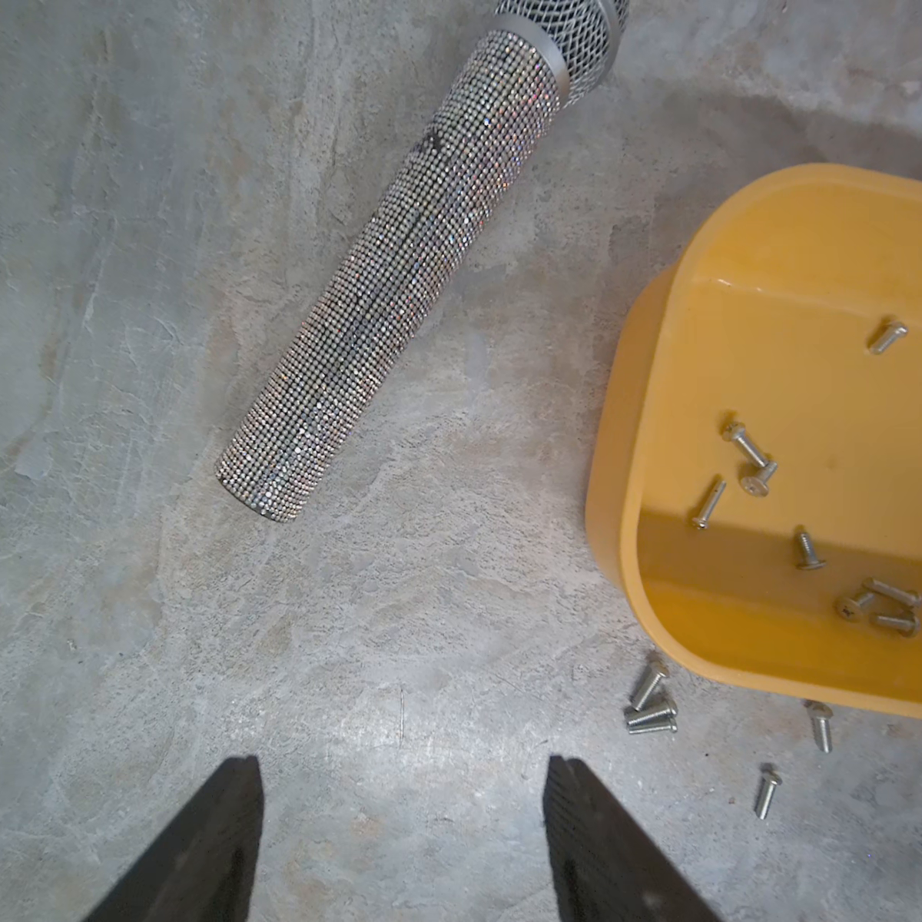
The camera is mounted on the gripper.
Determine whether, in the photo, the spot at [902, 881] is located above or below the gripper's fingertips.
below
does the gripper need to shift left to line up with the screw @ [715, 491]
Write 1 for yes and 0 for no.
0
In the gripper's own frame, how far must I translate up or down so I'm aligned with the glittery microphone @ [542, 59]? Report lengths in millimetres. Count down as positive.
-130
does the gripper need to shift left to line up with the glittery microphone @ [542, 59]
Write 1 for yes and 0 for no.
0
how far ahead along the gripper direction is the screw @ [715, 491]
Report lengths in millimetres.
144
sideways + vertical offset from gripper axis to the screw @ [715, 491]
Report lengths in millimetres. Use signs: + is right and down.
(140, 21)
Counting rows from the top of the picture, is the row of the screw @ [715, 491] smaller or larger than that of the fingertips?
smaller
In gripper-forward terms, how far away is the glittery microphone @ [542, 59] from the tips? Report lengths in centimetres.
16.0
